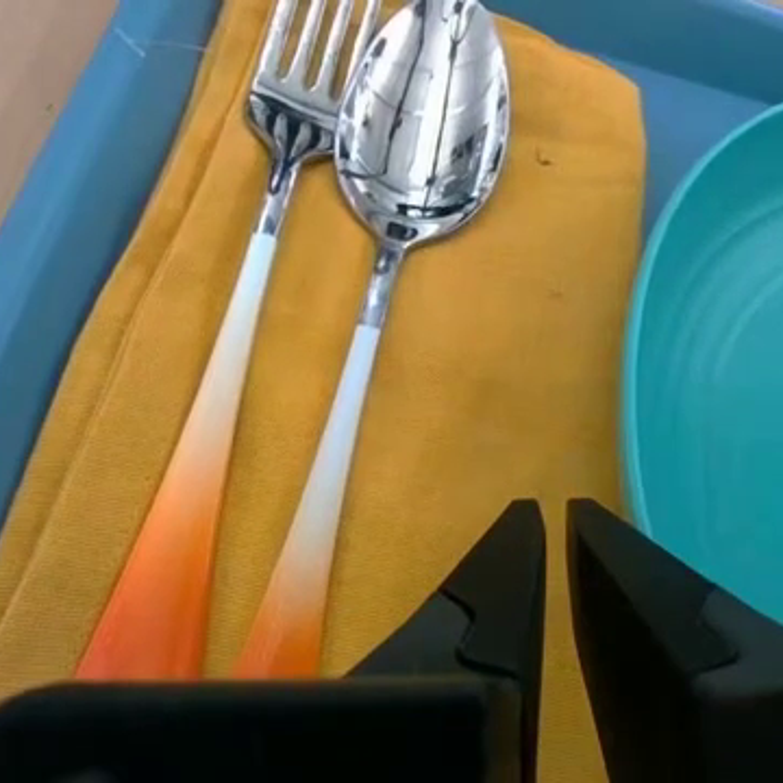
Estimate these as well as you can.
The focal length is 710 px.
Query: If the cream utensil handle at (151, 631) started tipping sideways toward the spoon at (425, 105), which side of the cream utensil handle at (151, 631), right or left as the camera sees it, would need a brace?
Result: right
Query: Does dragging the cream utensil handle at (151, 631) leftward take it away from the middle of the image?
Result: yes
Query: Turn the image a quarter turn counterclockwise. Which of the spoon at (425, 105) or the cream utensil handle at (151, 631) would then be further right?
Result: the cream utensil handle
